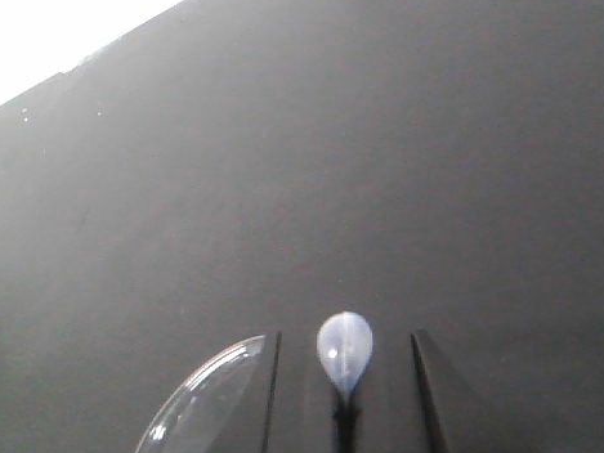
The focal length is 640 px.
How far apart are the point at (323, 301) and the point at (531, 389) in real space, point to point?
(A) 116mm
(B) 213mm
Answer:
A
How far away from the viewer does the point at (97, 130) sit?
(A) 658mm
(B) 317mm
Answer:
A
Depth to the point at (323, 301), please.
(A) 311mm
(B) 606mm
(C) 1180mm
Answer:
A
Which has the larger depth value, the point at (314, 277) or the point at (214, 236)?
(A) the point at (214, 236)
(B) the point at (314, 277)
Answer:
A
